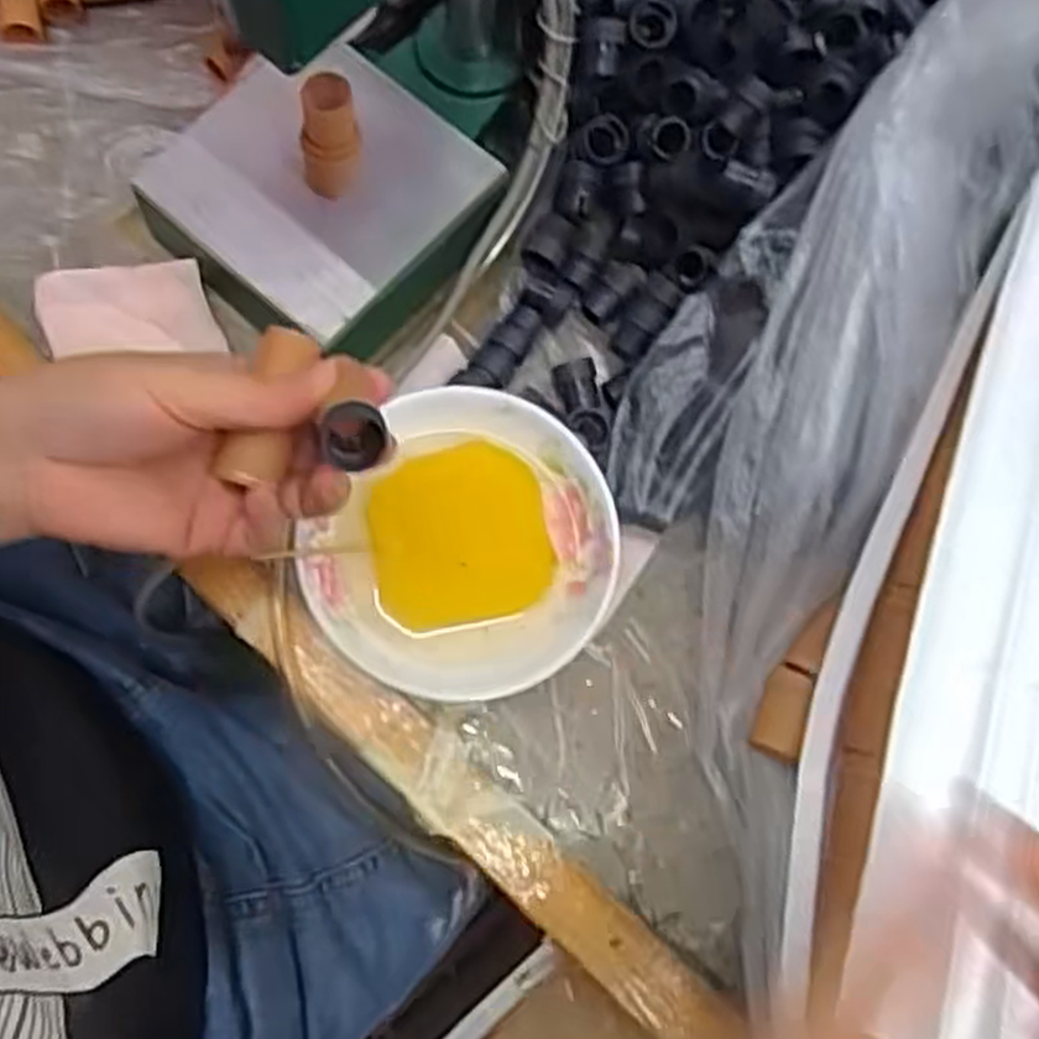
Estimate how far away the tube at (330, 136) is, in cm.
41.8
